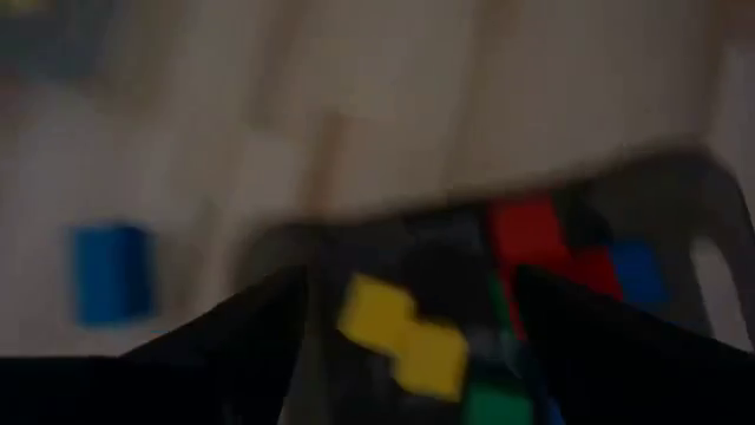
If the gripper were to line up with the blue block at (113,273), would it shift left or right?
left
From the fingertips, how far forward (along the gripper axis) is the blue block at (113,273)? Measure in cm. Number only.
9.8
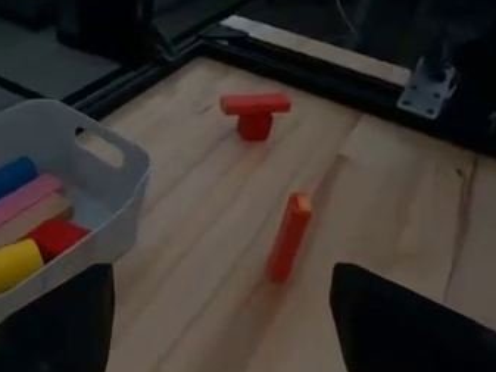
If the gripper were to line up with the red bar at (296,216), would it shift left or right?
right
From the fingertips, how far forward (along the gripper axis) is the small red block at (55,234)? Measure in cm. Number only.
24.2
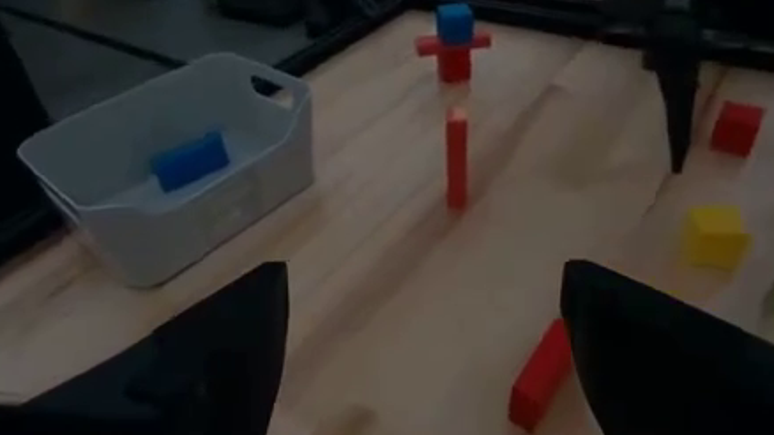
If the gripper were to line up with the yellow cube, would it shift left or right?
right
From the fingertips, how far forward (along the gripper axis) is the blue block at (193,160)? Measure in cm. Number only.
37.5
